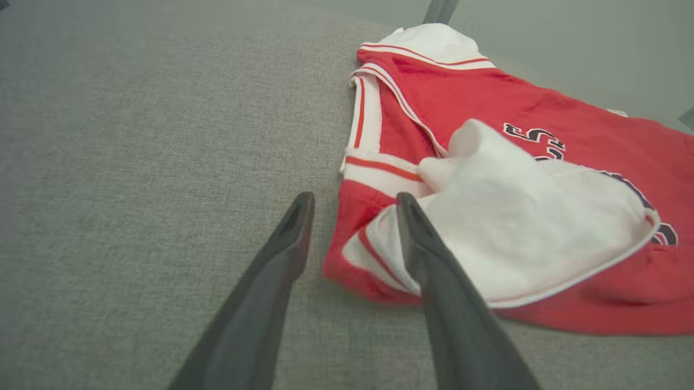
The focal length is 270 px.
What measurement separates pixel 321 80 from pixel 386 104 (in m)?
0.061

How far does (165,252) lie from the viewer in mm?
126

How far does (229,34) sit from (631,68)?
41.81 inches

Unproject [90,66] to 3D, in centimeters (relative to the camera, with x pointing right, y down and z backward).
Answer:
(-19.1, -8.9, -18.5)

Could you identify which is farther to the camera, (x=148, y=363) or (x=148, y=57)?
(x=148, y=57)

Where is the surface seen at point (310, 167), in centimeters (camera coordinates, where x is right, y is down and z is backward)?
(-2.4, -1.2, -17.0)

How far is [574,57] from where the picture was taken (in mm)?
697

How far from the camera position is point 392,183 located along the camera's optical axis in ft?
0.522

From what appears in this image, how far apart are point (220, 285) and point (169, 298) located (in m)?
0.022

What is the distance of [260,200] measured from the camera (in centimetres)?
15.1

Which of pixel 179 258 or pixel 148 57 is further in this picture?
pixel 148 57

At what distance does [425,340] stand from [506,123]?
202mm

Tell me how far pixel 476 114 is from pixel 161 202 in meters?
0.247

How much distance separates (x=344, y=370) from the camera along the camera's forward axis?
119 mm

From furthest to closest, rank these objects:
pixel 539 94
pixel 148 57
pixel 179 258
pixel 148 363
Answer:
pixel 539 94 → pixel 148 57 → pixel 179 258 → pixel 148 363

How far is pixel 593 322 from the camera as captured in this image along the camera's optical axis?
154 mm

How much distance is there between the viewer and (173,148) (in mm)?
158

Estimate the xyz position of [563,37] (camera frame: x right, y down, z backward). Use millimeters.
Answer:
(556, -386, -656)

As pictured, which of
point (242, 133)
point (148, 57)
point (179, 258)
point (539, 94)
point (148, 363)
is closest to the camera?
point (148, 363)

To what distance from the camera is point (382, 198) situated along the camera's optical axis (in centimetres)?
15.2

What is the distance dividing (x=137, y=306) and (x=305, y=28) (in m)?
0.281

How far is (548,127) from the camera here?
25.4 cm

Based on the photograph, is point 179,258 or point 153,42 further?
point 153,42
